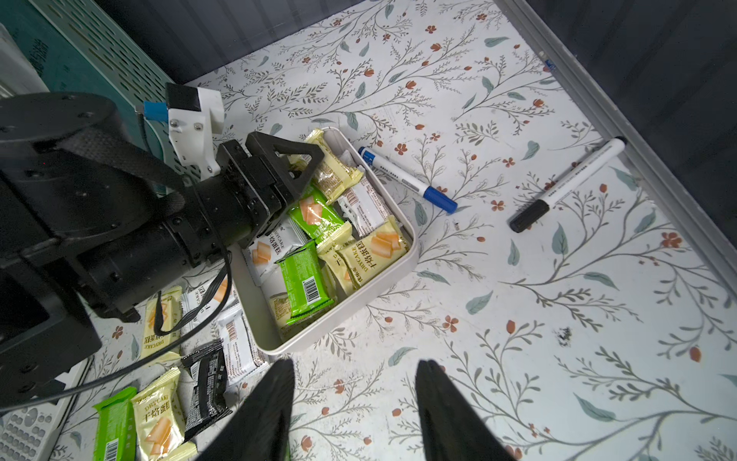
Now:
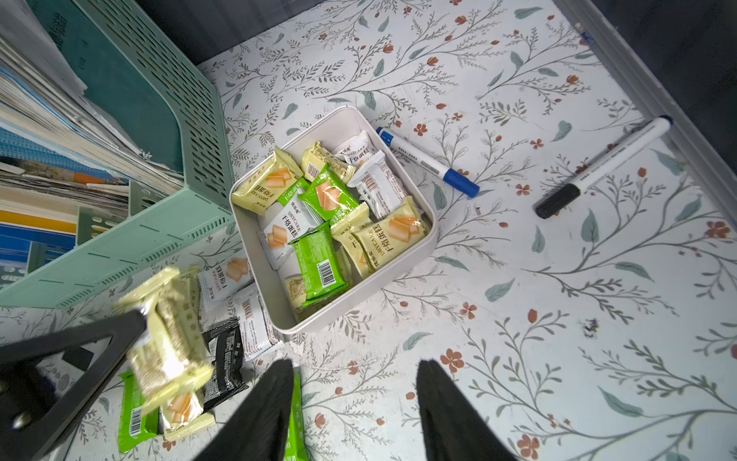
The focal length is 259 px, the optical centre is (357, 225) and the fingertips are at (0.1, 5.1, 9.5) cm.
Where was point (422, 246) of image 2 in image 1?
[405, 261]
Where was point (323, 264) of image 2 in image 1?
[308, 281]
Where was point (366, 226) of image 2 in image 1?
[349, 244]
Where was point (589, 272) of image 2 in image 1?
[561, 283]
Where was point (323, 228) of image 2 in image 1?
[309, 247]
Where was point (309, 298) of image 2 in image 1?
[294, 315]
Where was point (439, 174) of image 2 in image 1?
[419, 191]
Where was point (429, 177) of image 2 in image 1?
[410, 194]
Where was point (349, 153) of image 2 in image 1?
[332, 171]
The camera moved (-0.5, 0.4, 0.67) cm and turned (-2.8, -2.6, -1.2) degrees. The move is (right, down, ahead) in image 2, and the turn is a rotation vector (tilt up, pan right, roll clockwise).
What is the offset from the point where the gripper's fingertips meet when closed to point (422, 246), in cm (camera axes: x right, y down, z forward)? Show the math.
Match in image 1: (405, 261)
Lens distortion: small
With the camera's turn undone = (405, 261) rotated by (2.8, 2.6, 1.2) degrees = (416, 250)
Disparity in x = 416 − 422 = -6 px, too small to triangulate
Depth by eye ≈ 23.6 cm
Right of the camera ≈ 6.0 cm
Down from the camera ≈ 1.7 cm
Offset = (right, down, depth) − fingertips = (6.0, 1.7, 23.6) − (0.1, 5.1, 9.5) = (5.9, -3.4, 14.1) cm
Between the fingers? no
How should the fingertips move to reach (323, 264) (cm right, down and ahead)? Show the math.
Match in image 1: (308, 281)
Lens distortion: small
With the camera's turn undone = (308, 281) rotated by (2.8, 2.6, 1.2) degrees = (319, 267)
Disparity in x = 319 − 323 = -4 px, too small to triangulate
Depth by eye ≈ 27.6 cm
Right of the camera ≈ -3.6 cm
Down from the camera ≈ 3.8 cm
Offset = (right, down, depth) − fingertips = (-3.6, 3.8, 27.6) − (0.1, 5.1, 9.5) = (-3.7, -1.3, 18.1) cm
Between the fingers? no
